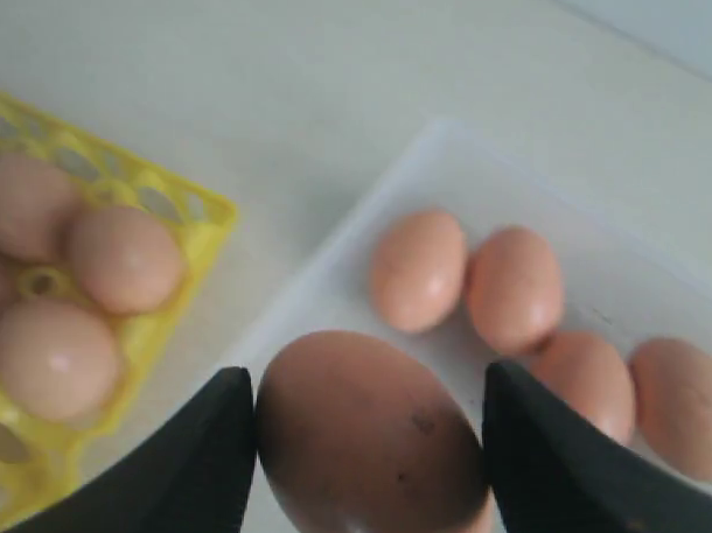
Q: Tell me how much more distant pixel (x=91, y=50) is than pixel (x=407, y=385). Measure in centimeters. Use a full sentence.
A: Pixel (x=91, y=50) is more remote from the camera than pixel (x=407, y=385) by 22.7cm.
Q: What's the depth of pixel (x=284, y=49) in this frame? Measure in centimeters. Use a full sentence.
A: From the viewpoint of this photo, pixel (x=284, y=49) is 34.2cm away.
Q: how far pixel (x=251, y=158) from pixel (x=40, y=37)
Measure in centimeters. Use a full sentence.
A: A string stretched from pixel (x=251, y=158) to pixel (x=40, y=37) would measure 15.1cm.
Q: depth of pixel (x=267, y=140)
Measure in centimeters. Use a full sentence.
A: Pixel (x=267, y=140) lies at roughly 32.2cm from the camera.
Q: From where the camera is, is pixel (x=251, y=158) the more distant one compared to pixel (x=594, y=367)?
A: yep
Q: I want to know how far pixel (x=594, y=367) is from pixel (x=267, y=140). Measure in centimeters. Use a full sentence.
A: The straight-line distance between pixel (x=594, y=367) and pixel (x=267, y=140) is 20.4cm.
